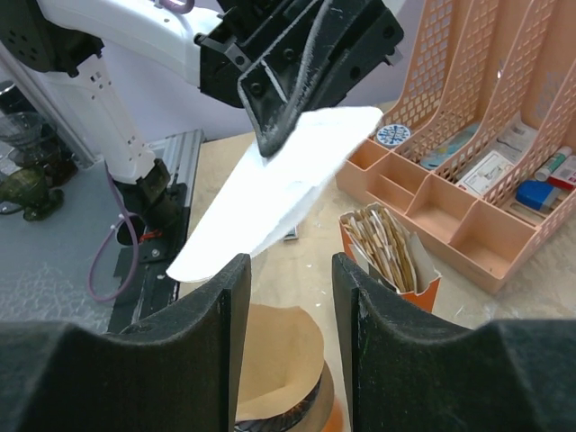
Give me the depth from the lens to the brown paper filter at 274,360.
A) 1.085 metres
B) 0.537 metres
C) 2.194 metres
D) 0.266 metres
D
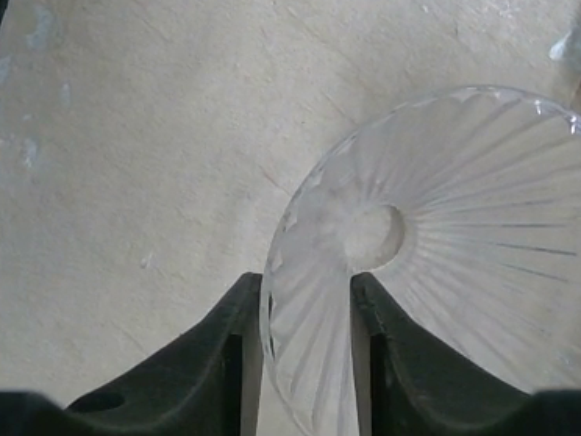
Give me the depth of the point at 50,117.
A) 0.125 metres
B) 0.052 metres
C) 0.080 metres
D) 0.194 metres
D
